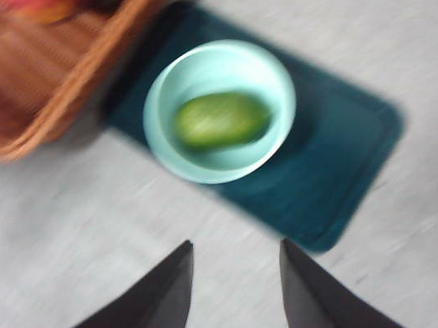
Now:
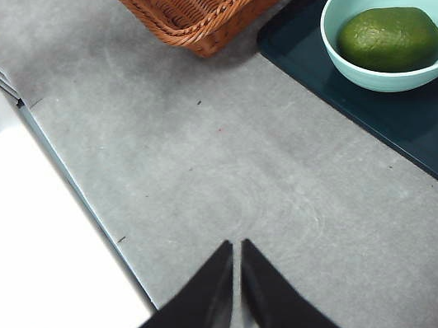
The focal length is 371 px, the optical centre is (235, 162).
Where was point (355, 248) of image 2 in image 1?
[227, 322]
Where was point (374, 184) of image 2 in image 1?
[234, 257]
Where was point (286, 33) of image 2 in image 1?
[129, 103]
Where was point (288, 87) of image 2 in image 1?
[143, 166]
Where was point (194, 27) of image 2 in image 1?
[20, 142]
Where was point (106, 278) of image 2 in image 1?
out of view
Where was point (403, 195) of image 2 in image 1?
[260, 264]
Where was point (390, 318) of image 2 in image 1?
out of view
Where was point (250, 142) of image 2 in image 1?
[117, 233]
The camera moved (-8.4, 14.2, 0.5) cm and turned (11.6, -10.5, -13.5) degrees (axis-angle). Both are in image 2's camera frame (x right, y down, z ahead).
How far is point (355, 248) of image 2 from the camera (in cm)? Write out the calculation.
Same point in image 1: (227, 322)
Lens distortion: small
Without the rotation = (227, 322) rotated by (-11.6, 10.5, 13.5) degrees = (247, 422)
Disparity in y = 422 - 248 = 174 px
Pixels from centre = 422 - 162 = 260 px
Depth = (focal length * move down - pixels from centre * move ahead) / disparity = (371 * 14.2 - 260 * 0.5) / 174 = (5268.2 - 130) / 174 = 5138.2 / 174 = 29.5 cm
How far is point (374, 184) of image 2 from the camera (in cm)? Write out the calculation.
Same point in image 1: (234, 257)
Lens distortion: small
Without the rotation = (234, 257) rotated by (-11.6, 10.5, 13.5) degrees = (271, 349)
Disparity in y = 349 - 184 = 165 px
Pixels from centre = 349 - 162 = 187 px
Depth = (focal length * move down - pixels from centre * move ahead) / disparity = (371 * 14.2 - 187 * 0.5) / 165 = (5268.2 - 93.5) / 165 = 5174.7 / 165 = 31.4 cm
